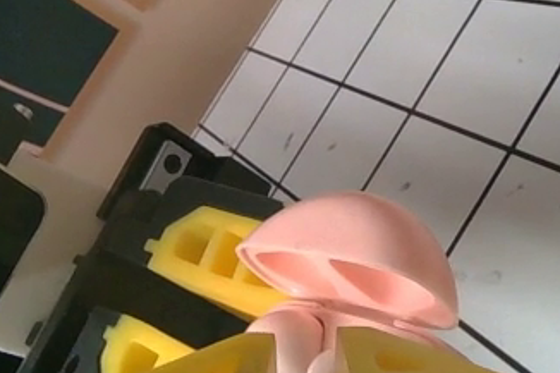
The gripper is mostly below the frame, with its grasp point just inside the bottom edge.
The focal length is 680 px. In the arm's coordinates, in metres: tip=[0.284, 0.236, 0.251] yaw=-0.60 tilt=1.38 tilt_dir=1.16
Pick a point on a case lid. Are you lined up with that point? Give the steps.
Case lid: at (351, 262)
Where the gripper would land if lowered straight down: below the picture
Offset right in the picture: about 0.002 m
Offset up in the picture: about 0.020 m
Picture right, in the arm's axes = (cos(yaw), sin(yaw)) = (cos(-0.60), sin(-0.60)) = (0.825, -0.565)
Picture up, in the arm's axes = (-sin(yaw), cos(yaw)) = (0.565, 0.825)
Move = offset right * picture right + offset up * picture up = 0.002 * (0.825, -0.565) + 0.020 * (0.565, 0.825) = (0.013, 0.015) m
Goal = tip + move = (0.284, 0.236) + (0.013, 0.015) = (0.297, 0.251) m
Length of the move = sqrt(0.013^2 + 0.015^2) = 0.01985 m
Lined up (within 0.02 m)? 0.01985 < 0.02, so yes
